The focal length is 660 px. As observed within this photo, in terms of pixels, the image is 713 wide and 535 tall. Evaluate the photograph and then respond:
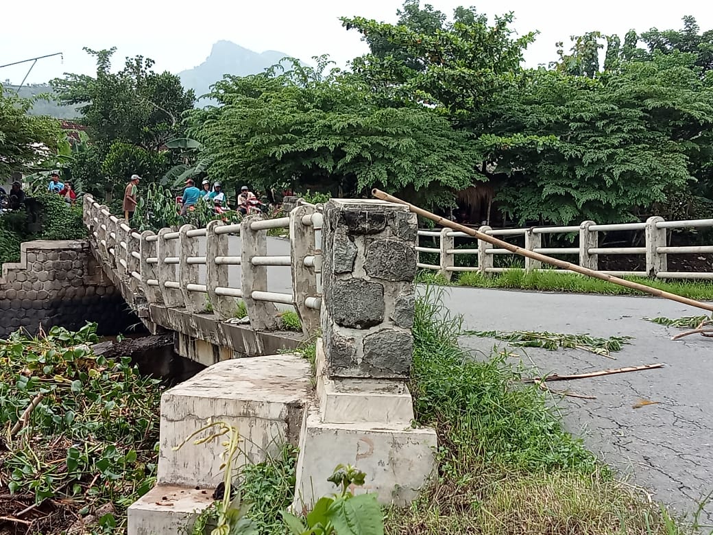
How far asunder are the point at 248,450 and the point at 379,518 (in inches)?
51.1

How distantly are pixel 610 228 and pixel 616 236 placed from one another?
33.5 feet

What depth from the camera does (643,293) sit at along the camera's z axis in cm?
882

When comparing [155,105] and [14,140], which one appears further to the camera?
[155,105]

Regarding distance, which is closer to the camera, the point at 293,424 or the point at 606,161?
the point at 293,424

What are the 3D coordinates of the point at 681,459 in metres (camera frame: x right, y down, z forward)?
(1.49, 0.88, 3.04)

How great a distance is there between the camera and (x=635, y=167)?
53.3 feet

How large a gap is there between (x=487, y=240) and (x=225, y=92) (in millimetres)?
18733

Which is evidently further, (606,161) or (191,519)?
(606,161)

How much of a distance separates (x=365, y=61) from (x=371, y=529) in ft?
61.5

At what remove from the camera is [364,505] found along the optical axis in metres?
2.38

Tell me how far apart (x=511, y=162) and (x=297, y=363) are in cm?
1523

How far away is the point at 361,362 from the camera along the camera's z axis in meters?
3.07

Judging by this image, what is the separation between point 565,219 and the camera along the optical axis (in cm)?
1730

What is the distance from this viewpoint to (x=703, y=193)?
1948 cm

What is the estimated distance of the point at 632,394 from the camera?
396 cm

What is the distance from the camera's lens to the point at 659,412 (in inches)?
143

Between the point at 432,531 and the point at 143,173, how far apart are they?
25.0m

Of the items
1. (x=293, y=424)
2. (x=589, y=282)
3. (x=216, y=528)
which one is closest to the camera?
(x=216, y=528)

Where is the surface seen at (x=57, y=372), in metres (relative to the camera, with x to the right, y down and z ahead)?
(-3.08, 1.08, 6.81)

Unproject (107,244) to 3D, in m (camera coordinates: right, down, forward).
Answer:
(-5.33, -0.49, 14.14)

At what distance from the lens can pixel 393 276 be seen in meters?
3.04

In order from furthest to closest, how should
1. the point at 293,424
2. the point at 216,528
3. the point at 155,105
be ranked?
1. the point at 155,105
2. the point at 293,424
3. the point at 216,528
